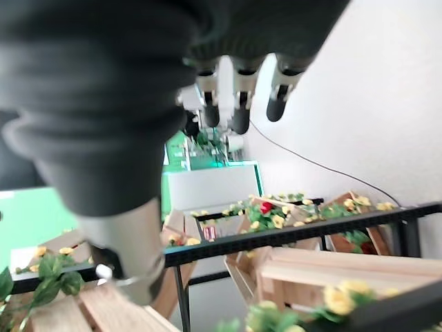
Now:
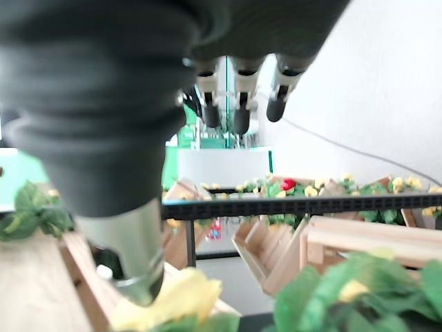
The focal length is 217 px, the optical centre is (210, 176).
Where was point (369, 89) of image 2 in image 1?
[328, 114]
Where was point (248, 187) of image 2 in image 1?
[234, 210]
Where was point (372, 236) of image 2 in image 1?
[306, 269]
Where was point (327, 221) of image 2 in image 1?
[282, 253]
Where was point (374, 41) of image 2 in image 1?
[328, 72]
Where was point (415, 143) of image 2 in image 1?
[368, 162]
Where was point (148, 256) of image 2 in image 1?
on the gripper
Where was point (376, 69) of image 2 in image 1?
[332, 97]
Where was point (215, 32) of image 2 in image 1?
on the gripper
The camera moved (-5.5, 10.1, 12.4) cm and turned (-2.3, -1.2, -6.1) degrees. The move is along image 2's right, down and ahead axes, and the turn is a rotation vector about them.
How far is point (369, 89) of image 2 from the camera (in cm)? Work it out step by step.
Same point in image 1: (328, 114)
Lens distortion: small
With the camera's turn undone = (328, 114) rotated by (2.3, 1.2, 6.1) degrees = (342, 117)
Disparity in y = 117 - 89 = 28 px
Pixels from centre = 117 - 176 = -59 px
Depth = (focal length × move down - pixels from centre × move ahead) / disparity = (217 × 10.1 - (-59) × 12.4) / 28 = (2191.7 - (-731.6)) / 28 = 2923.3 / 28 = 104.4 cm
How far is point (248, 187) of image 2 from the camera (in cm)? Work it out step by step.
Same point in image 1: (234, 210)
Lens distortion: small
With the camera's turn undone = (234, 210) rotated by (2.3, 1.2, 6.1) degrees = (235, 204)
Disparity in y = 204 - 187 = 17 px
Pixels from centre = 204 - 176 = 28 px
Depth = (focal length × move down - pixels from centre × move ahead) / disparity = (217 × 10.1 - 28 × 12.4) / 17 = (2191.7 - 347.2) / 17 = 1844.5 / 17 = 108.5 cm
